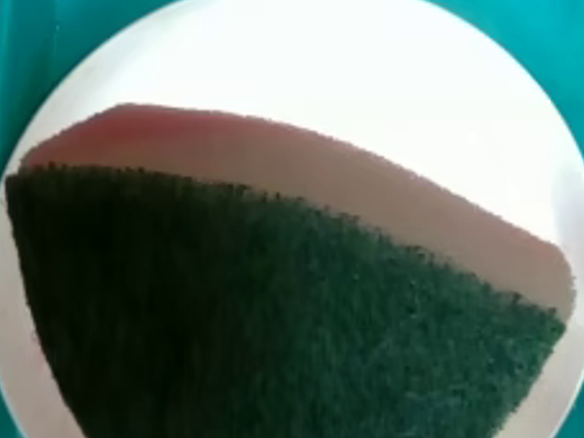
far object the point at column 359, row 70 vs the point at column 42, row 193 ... the point at column 359, row 70
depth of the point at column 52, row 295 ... 3.9 inches
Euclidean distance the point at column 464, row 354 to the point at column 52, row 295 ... 1.9 inches
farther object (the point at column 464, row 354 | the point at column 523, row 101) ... the point at column 523, row 101
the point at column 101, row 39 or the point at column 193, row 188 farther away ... the point at column 101, row 39
